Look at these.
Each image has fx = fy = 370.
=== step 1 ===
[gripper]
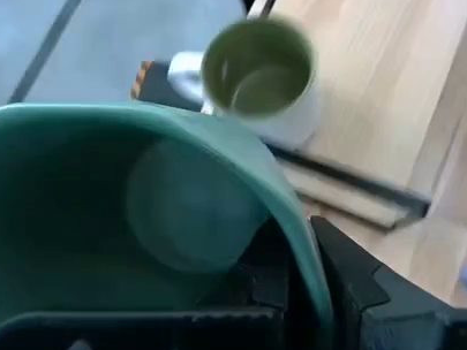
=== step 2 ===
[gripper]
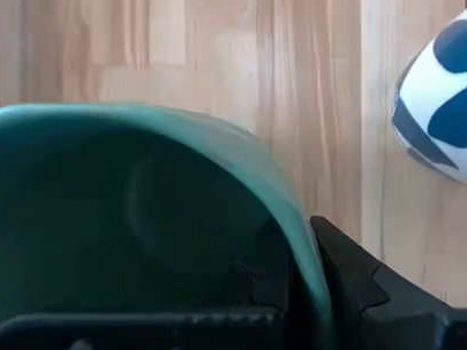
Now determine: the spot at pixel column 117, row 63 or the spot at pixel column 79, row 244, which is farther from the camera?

I think the spot at pixel column 117, row 63.

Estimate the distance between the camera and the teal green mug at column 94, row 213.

The camera is 14.2 cm from the teal green mug at column 94, row 213.

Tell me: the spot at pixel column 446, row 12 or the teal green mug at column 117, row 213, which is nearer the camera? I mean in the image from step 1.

The teal green mug at column 117, row 213 is nearer the lens.

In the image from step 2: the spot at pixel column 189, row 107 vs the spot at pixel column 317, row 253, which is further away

It's the spot at pixel column 189, row 107.

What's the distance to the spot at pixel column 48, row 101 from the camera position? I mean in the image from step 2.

Its depth is about 18.5 cm.

